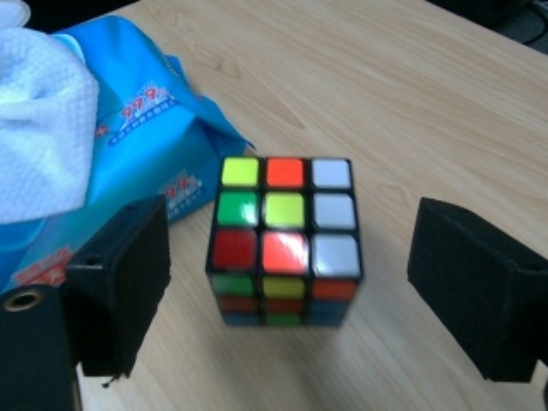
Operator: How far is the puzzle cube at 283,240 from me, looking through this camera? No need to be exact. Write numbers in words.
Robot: Fourteen centimetres.
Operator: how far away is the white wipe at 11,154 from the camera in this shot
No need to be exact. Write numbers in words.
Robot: Fifteen centimetres.
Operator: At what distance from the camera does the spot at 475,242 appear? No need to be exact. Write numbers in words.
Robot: Seven centimetres.
